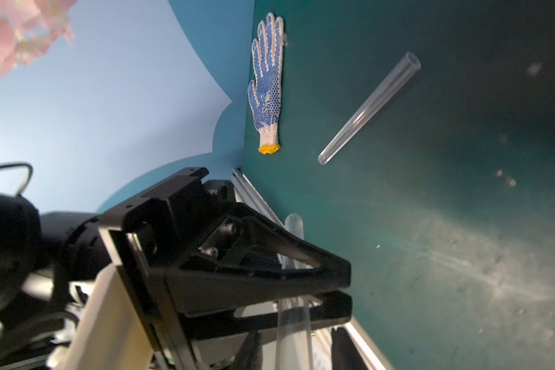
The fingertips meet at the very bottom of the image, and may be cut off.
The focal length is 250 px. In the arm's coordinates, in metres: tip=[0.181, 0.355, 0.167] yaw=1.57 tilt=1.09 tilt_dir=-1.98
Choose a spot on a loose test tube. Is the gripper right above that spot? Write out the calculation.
Loose test tube: at (369, 108)
Going straight down, the gripper lands at: (487, 272)
Error right in the image ≈ -0.110 m
Error up in the image ≈ 0.126 m
Image right, in the arm's axes = (cos(yaw), sin(yaw)) = (cos(1.57), sin(1.57)) = (0.001, 1.000)
Image up, in the arm's axes = (-sin(yaw), cos(yaw)) = (-1.000, 0.001)
Move = error right × image right + error up × image up = -0.110 × (0.001, 1.000) + 0.126 × (-1.000, 0.001) = (-0.126, -0.110) m
Goal = tip + move = (0.181, 0.355) + (-0.126, -0.110) = (0.055, 0.245) m
Distance to move = √((-0.126)² + (-0.110)²) = 0.167 m
Lined up (within 0.02 m)? 0.167 ≥ 0.02, so no
